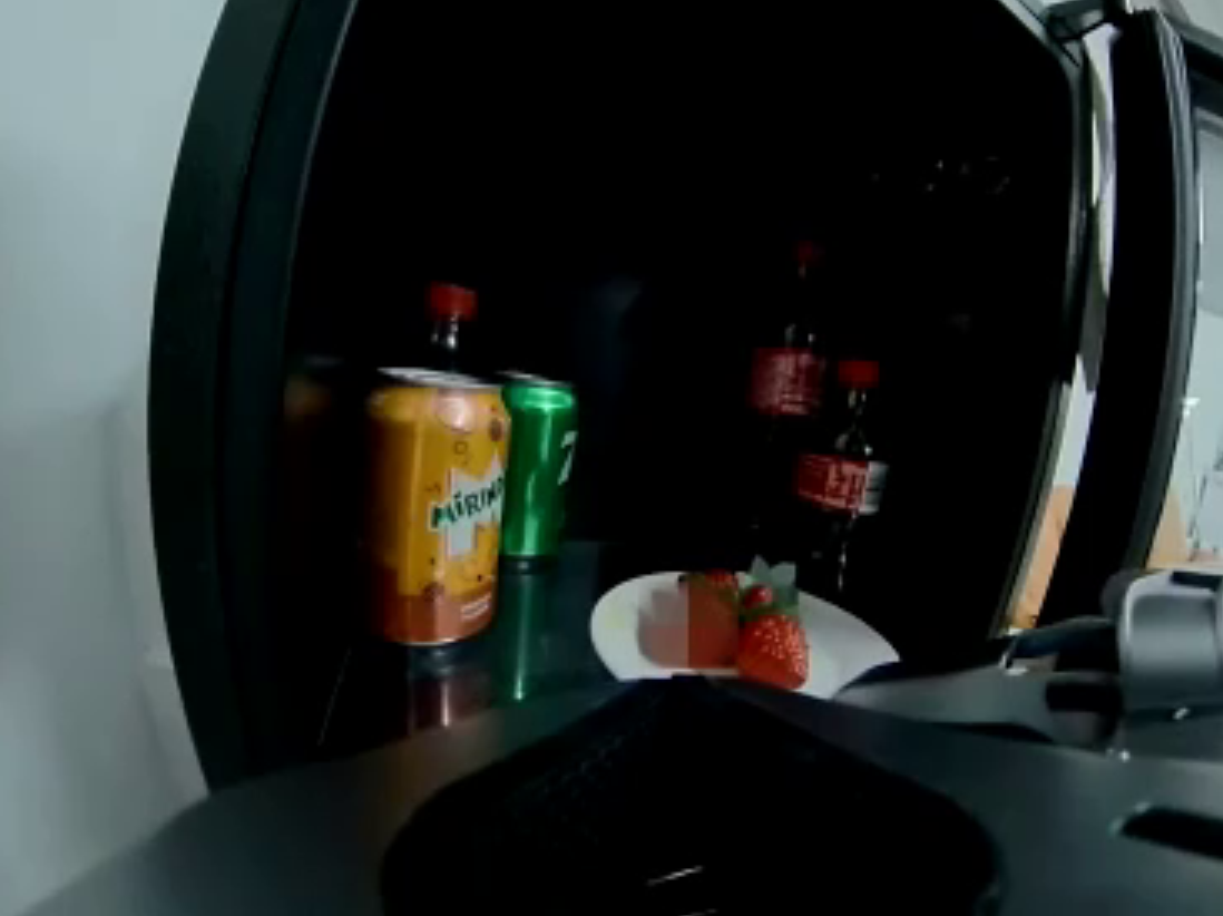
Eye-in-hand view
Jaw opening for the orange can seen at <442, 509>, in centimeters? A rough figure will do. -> Maybe 5 cm.
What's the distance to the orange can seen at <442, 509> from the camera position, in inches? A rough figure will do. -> Roughly 7 in from the viewpoint.
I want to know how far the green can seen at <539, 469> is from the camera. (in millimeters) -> I'd say 296 mm.
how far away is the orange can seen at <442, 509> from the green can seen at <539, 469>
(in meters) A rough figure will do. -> approx 0.11 m
